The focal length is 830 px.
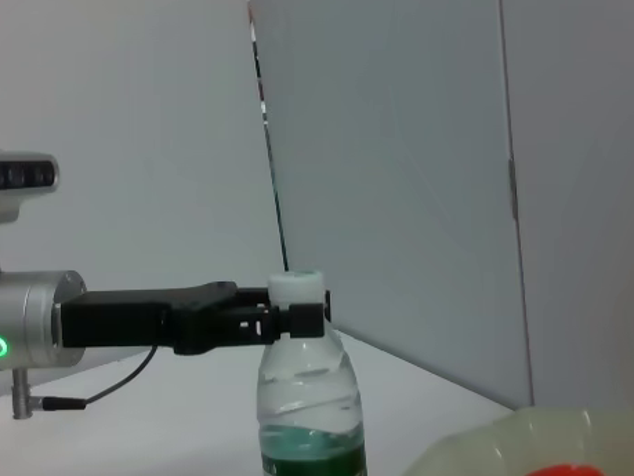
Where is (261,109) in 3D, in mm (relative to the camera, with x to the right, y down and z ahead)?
(-64, -150, 969)

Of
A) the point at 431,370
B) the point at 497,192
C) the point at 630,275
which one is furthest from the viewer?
the point at 431,370

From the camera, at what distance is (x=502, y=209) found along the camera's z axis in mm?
660

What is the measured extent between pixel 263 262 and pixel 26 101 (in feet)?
1.073

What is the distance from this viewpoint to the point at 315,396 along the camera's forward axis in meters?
0.448

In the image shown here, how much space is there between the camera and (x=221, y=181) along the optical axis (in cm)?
96.0

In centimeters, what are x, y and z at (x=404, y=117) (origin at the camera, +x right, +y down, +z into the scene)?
(7.7, -10.7, 74.0)

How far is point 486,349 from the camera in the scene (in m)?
0.721

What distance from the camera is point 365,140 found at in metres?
0.804

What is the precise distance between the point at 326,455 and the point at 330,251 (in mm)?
479

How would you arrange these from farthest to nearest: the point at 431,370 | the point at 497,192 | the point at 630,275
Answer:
the point at 431,370
the point at 497,192
the point at 630,275

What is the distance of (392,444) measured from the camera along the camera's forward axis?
2.221 feet

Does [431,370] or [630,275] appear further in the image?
[431,370]

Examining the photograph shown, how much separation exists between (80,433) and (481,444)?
0.385m

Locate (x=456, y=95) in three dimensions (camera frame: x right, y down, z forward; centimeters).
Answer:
(11.2, -11.5, 67.3)

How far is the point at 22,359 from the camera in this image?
508 millimetres

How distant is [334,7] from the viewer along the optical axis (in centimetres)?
79.3

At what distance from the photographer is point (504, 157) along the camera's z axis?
64.2 cm

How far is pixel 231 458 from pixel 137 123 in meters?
0.392

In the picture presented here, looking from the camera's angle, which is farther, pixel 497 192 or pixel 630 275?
pixel 497 192

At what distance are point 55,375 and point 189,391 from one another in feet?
0.567

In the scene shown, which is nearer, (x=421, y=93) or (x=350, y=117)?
(x=421, y=93)

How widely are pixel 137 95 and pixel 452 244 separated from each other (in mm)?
389
